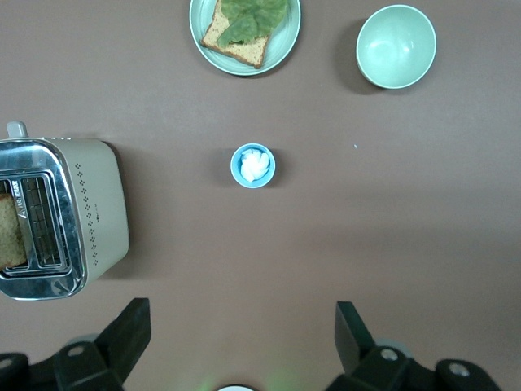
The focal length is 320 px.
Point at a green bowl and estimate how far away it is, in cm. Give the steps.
Location: (396, 38)
Endpoints: (356, 46), (435, 46)
Size in pixels = 435 - 356 = 79 px
Actual size ~ 13.4 cm
Depth = focal length * actual size / size in pixels = 320 * 13.4 / 79 = 54.3 cm
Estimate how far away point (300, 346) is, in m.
0.696
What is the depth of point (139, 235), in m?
0.662
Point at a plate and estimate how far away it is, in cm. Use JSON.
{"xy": [282, 40], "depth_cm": 57.9}
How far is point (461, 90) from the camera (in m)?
0.597
